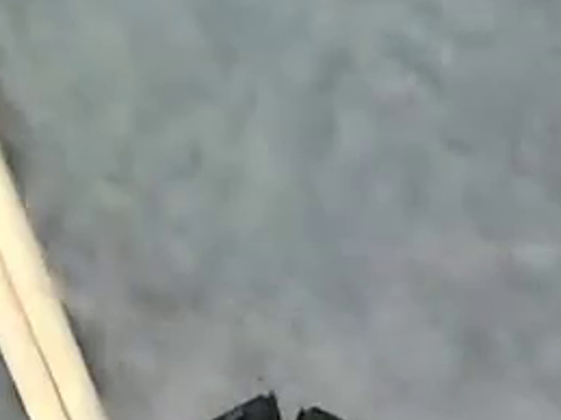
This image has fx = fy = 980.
the surface at (x=172, y=267) to the surface at (x=488, y=22) straight line (m) ... 0.06
the surface at (x=189, y=345) distance from viewpoint (m) ... 0.17
the surface at (x=286, y=105) camera distance (m) ... 0.16
